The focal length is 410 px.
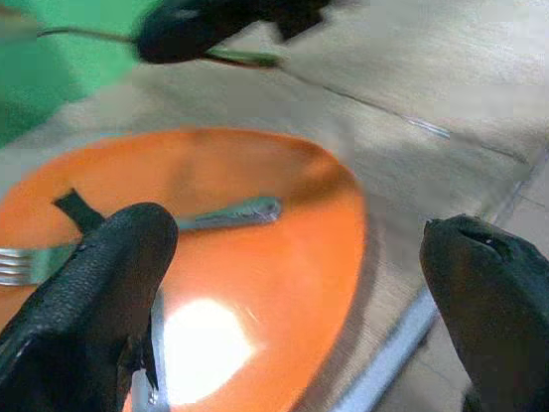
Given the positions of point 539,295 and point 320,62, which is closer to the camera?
point 539,295

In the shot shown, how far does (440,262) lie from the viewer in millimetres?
95

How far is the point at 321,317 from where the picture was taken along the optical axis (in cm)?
19.5

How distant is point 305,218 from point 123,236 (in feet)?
0.53

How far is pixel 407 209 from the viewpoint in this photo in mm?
241

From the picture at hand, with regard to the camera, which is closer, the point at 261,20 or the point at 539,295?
the point at 539,295

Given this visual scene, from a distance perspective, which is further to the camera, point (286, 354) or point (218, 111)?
point (218, 111)

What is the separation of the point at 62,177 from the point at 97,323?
253 millimetres

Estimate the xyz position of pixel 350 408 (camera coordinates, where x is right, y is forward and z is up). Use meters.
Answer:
(0.033, 0.180, -0.089)

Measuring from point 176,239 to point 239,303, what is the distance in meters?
0.11

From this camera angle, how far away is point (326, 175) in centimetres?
24.4

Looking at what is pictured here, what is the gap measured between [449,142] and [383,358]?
158 mm

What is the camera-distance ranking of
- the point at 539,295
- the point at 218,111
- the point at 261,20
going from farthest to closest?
the point at 218,111, the point at 261,20, the point at 539,295

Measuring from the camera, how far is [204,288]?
21.8 centimetres

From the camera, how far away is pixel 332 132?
0.30 m

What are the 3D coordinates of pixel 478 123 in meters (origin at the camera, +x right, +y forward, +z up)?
(0.142, 0.285, 0.058)

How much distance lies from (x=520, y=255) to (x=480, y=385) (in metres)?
0.03

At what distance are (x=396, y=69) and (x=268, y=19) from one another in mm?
211

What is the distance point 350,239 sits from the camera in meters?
0.21

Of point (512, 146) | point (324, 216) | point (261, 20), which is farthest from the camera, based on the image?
point (512, 146)

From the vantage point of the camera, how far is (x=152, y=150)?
0.29 meters

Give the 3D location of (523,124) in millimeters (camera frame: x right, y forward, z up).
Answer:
(170, 278, 56)

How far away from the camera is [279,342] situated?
0.19 m
